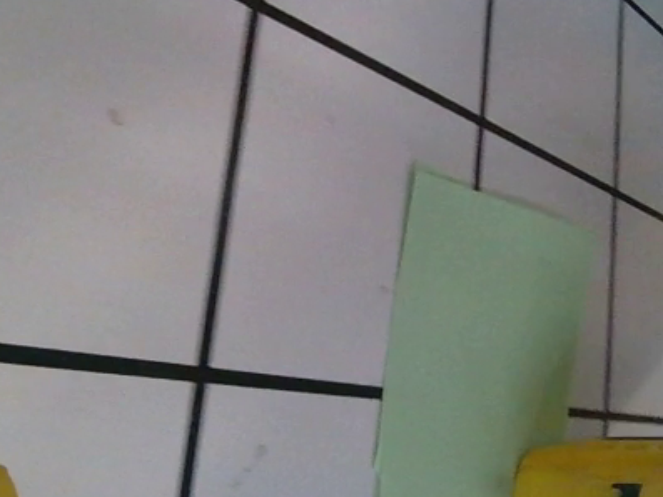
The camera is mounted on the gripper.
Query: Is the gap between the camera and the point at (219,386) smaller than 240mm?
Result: Yes
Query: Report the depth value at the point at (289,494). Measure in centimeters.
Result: 17.5cm
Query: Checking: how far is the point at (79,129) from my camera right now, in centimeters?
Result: 14.6cm
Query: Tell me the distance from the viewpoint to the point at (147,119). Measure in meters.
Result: 0.157m
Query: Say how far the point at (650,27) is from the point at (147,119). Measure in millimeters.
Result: 289mm
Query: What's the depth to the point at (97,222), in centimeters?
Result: 14.7cm
